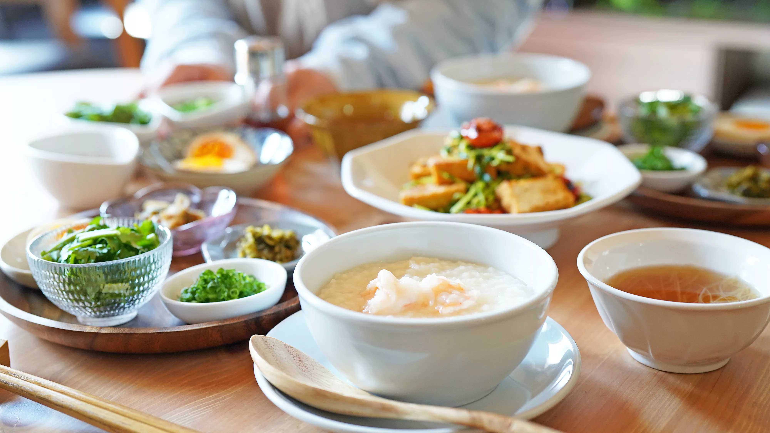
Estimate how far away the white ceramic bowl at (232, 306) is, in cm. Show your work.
Endpoints: (162, 301), (287, 276)
Physical size ≈ 8.9 cm
Apparent size = √((287 - 162)² + (301 - 276)²) = 127 px
Focal length ≈ 1530 px
Distance from the camera = focal length · physical size / apparent size = 1530 · 8.9 / 127 = 107.2 cm
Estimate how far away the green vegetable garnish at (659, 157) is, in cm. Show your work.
Endpoints: (637, 167), (685, 168)
Physical size ≈ 3.9 cm
Apparent size = √((685 - 637)² + (168 - 167)²) = 48 px
Distance from the camera = focal length · physical size / apparent size = 1530 · 3.9 / 48 = 124.3 cm
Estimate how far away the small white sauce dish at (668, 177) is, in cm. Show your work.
Endpoints: (619, 149), (704, 158)
Physical size ≈ 7.0 cm
Apparent size = √((704 - 619)² + (158 - 149)²) = 85 px
Distance from the camera = focal length · physical size / apparent size = 1530 · 7.0 / 85 = 126.0 cm
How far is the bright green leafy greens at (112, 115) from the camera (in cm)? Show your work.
Endpoints: (65, 113), (151, 119)
Physical size ≈ 7.6 cm
Apparent size = √((151 - 65)² + (119 - 113)²) = 86 px
Distance from the camera = focal length · physical size / apparent size = 1530 · 7.6 / 86 = 135.2 cm
